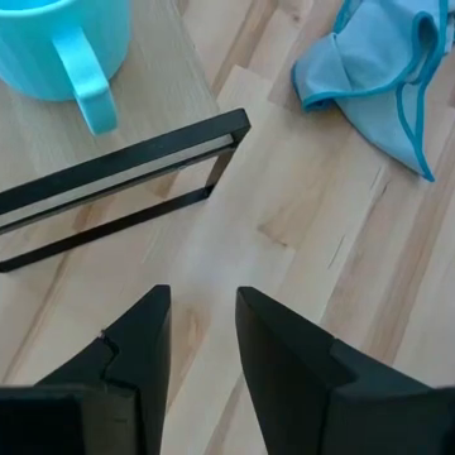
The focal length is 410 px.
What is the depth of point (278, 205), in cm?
39.1
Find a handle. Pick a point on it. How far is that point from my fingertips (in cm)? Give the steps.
Where the fingertips would meet: pixel (205, 303), depth ~ 11.0 cm
Handle: pixel (72, 46), depth ~ 16.4 cm
Ahead = object depth - fingertip depth = 16.4 - 11.0 = 5.4 cm
Right of the fingertips ~ -4.8 cm
Down from the fingertips ~ -9.4 cm
Total distance = sqrt(ahead**2 + right**2 + down**2) = sqrt(5.4**2 + (-4.8)**2 + (-9.4)**2) = 11.9 cm
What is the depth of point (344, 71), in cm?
37.5
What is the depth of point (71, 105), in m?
0.241
